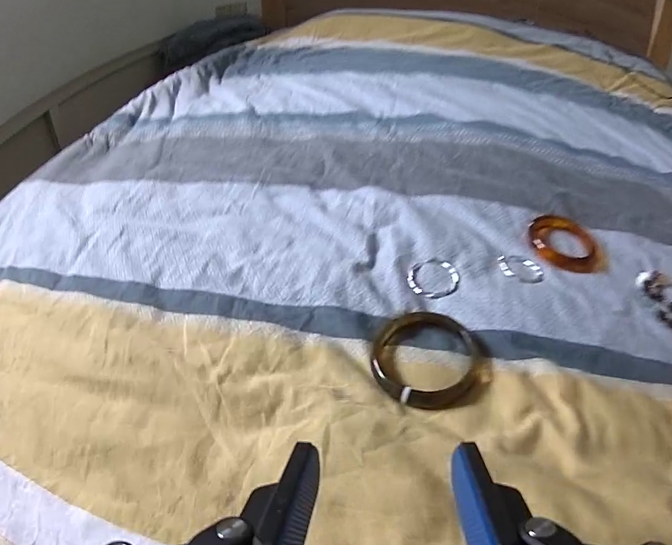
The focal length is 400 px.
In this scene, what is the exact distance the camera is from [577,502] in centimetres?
17.0

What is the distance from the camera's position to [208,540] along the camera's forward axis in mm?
65

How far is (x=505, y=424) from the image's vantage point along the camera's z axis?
0.218 metres

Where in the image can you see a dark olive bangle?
(431, 361)

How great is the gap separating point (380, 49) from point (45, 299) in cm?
112.6

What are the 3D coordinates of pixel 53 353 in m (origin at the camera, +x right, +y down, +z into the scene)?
(-0.249, 0.055, 0.281)

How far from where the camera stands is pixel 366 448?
8.37 inches

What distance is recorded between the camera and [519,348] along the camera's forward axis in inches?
10.26

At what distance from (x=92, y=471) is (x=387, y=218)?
1.081ft

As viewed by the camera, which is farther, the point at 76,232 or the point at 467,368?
the point at 76,232

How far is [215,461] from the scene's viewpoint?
0.216 m

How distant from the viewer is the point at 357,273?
0.326 meters

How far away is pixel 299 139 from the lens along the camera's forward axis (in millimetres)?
560

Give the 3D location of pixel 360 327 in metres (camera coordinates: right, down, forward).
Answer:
(0.018, 0.040, 0.285)

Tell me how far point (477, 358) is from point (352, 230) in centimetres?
17.1

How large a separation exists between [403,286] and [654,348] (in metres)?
0.225

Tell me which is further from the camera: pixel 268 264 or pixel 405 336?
pixel 268 264

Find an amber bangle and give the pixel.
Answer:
[566,243]
